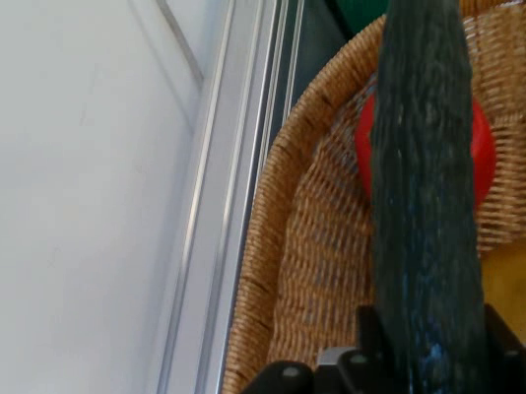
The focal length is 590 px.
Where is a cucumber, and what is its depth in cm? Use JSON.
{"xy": [427, 275], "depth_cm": 15.0}
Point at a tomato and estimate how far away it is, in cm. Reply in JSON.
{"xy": [483, 143], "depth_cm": 27.0}
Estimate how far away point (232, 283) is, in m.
0.413
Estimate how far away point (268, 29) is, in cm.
48.0
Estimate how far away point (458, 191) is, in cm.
15.7
